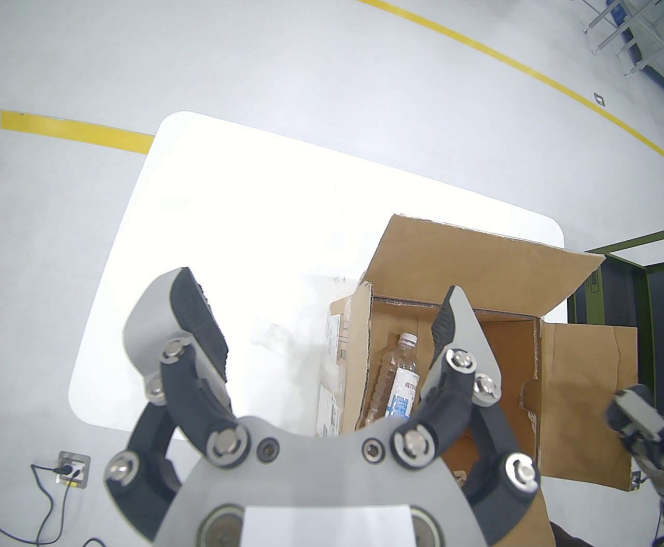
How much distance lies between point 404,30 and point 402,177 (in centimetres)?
176.2

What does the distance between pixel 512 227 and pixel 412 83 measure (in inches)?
54.15

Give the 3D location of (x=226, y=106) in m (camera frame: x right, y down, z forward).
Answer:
(-0.474, -0.836, 1.183)

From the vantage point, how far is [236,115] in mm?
1185

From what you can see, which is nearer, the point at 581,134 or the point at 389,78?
the point at 389,78

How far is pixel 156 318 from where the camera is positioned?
0.277ft

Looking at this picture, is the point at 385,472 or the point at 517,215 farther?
the point at 517,215

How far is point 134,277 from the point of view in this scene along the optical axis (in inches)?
16.33

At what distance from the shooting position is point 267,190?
0.49 meters

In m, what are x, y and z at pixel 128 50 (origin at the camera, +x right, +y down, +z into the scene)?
(-0.987, -1.148, 1.132)

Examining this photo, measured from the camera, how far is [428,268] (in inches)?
11.14

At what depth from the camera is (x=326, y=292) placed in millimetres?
476

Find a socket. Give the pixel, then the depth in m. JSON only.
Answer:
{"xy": [69, 469], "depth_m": 0.784}

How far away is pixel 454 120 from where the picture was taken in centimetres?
147.5

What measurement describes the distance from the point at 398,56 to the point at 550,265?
182.4cm

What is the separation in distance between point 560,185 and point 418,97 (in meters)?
1.15

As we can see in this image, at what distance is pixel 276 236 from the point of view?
18.77 inches

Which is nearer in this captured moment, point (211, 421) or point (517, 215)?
point (211, 421)
